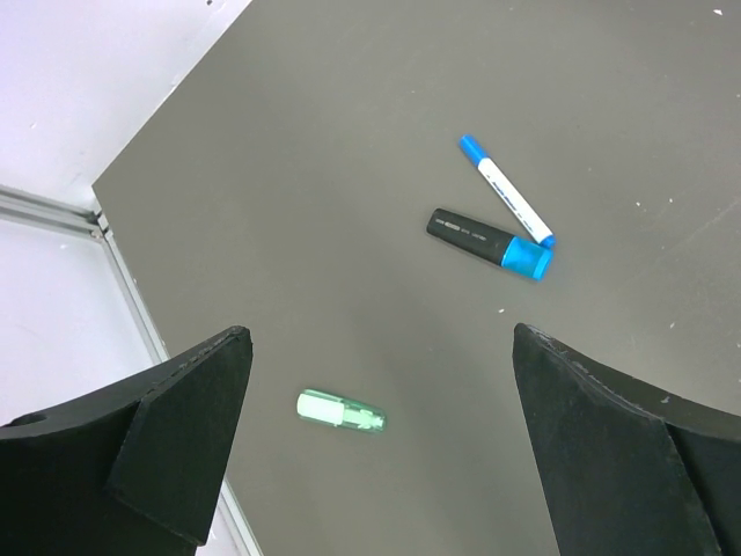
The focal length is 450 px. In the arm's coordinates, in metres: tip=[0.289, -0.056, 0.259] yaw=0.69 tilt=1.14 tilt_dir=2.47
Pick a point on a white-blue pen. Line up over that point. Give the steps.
White-blue pen: at (482, 161)
Going straight down, the gripper lands at: (509, 362)
Error right in the image ~ -0.008 m
Error up in the image ~ 0.169 m
Image right, in the arm's axes = (cos(yaw), sin(yaw)) = (cos(0.69), sin(0.69)) = (0.771, 0.637)
Image up, in the arm's axes = (-sin(yaw), cos(yaw)) = (-0.637, 0.771)
Move = error right * image right + error up * image up = -0.008 * (0.771, 0.637) + 0.169 * (-0.637, 0.771) = (-0.114, 0.125) m
Goal = tip + move = (0.289, -0.056) + (-0.114, 0.125) = (0.175, 0.069) m
Length of the move = sqrt((-0.114)**2 + 0.125**2) = 0.169 m
Lined up already (within 0.02 m)? 0.169 >= 0.02, so no
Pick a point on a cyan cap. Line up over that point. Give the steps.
Cyan cap: at (528, 260)
Going straight down, the gripper lands at: (509, 362)
Error right in the image ~ 0.023 m
Error up in the image ~ 0.077 m
Image right, in the arm's axes = (cos(yaw), sin(yaw)) = (cos(0.69), sin(0.69)) = (0.771, 0.637)
Image up, in the arm's axes = (-sin(yaw), cos(yaw)) = (-0.637, 0.771)
Move = error right * image right + error up * image up = 0.023 * (0.771, 0.637) + 0.077 * (-0.637, 0.771) = (-0.031, 0.074) m
Goal = tip + move = (0.289, -0.056) + (-0.031, 0.074) = (0.258, 0.018) m
Length of the move = sqrt((-0.031)**2 + 0.074**2) = 0.080 m
Lined up already (within 0.02 m)? 0.080 >= 0.02, so no
